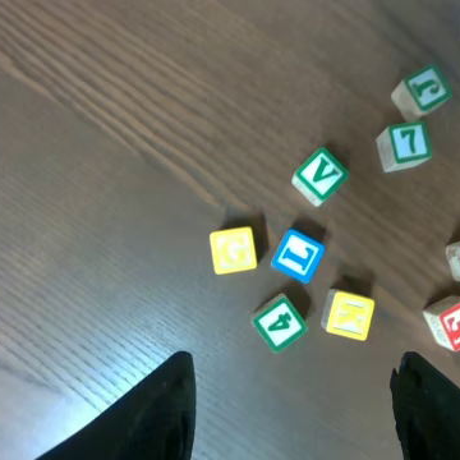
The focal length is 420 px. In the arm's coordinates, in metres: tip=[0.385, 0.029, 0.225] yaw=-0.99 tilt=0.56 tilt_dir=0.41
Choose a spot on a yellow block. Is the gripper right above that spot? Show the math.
Yellow block: at (230, 242)
Spot straight below the gripper: (258, 300)
Gap right in the picture ~ -0.022 m
Gap up in the picture ~ 0.043 m
Picture right, in the arm's axes = (cos(yaw), sin(yaw)) = (cos(-0.99), sin(-0.99)) = (0.549, -0.836)
Picture up, in the arm's axes = (-sin(yaw), cos(yaw)) = (0.836, 0.549)
Move = gap right * picture right + gap up * picture up = -0.022 * (0.549, -0.836) + 0.043 * (0.836, 0.549) = (0.024, 0.042) m
Goal = tip + move = (0.385, 0.029) + (0.024, 0.042) = (0.409, 0.071) m
Distance to move = sqrt(0.024**2 + 0.042**2) = 0.048 m
Lined up (within 0.02 m)? 0.048 >= 0.02, so no
